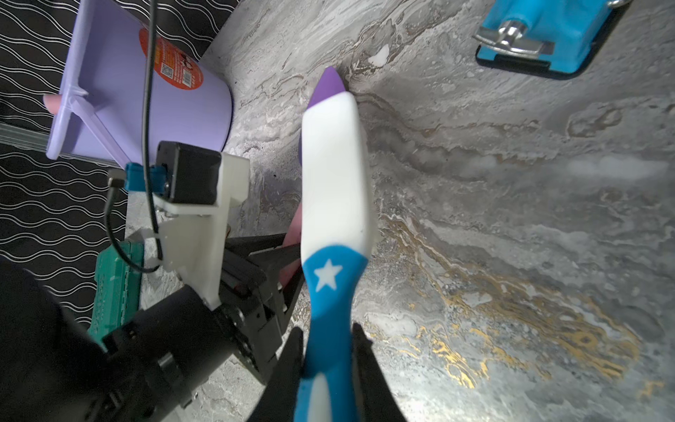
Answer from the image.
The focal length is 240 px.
Distance between the brush at column 334, row 204 and the spot at column 245, row 62 please
Tell me briefly.
Straight line: 378 mm.
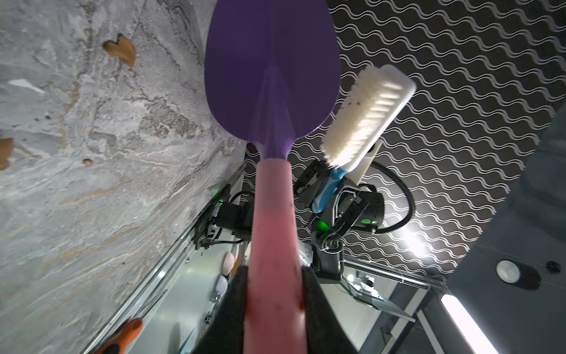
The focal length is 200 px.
Distance between the white brush at column 367, row 113 and the spot at column 485, row 162 please
Tell me briefly.
Straight line: 816 mm.
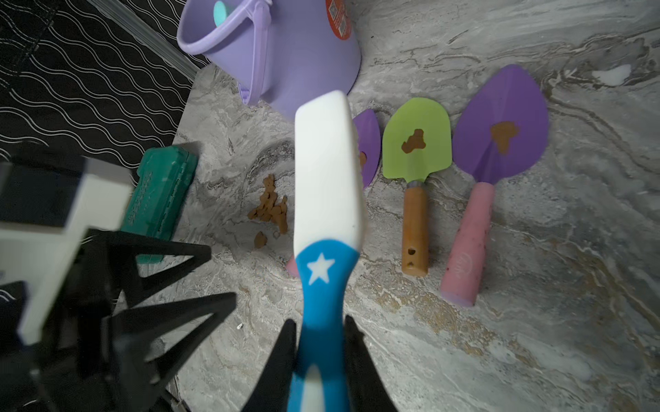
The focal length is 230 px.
Distance between the white star at column 320, row 267 and the spot at column 104, row 396 please
Tell me briefly.
Straight line: 162 mm.
